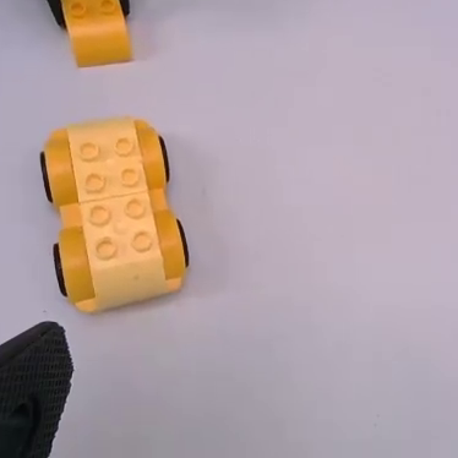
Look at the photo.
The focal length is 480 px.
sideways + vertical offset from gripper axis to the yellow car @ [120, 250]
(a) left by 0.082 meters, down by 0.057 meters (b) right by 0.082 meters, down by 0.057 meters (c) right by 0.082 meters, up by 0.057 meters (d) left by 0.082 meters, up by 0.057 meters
a
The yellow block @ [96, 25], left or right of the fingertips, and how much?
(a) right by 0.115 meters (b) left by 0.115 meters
b
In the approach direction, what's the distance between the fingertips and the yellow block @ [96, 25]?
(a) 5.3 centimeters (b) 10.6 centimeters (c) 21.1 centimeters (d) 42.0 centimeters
c
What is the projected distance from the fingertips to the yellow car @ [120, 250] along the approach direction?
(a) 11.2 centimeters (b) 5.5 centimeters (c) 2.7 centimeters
a
